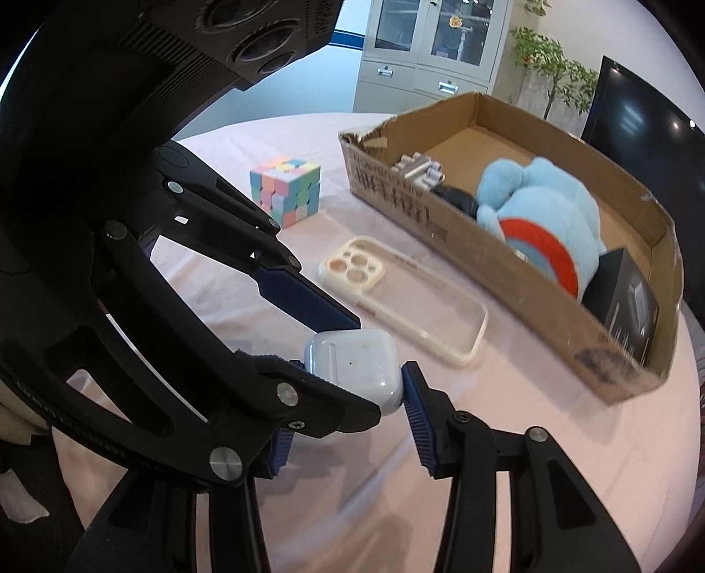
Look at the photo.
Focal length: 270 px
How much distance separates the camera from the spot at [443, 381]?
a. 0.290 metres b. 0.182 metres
b.
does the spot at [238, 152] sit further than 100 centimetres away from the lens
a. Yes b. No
b.
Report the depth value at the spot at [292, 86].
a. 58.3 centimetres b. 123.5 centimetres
b.
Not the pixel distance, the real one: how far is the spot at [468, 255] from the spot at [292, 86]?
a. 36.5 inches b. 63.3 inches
b.
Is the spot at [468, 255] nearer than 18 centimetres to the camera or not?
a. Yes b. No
b.
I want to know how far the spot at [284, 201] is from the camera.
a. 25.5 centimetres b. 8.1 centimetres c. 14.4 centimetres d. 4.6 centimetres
a.
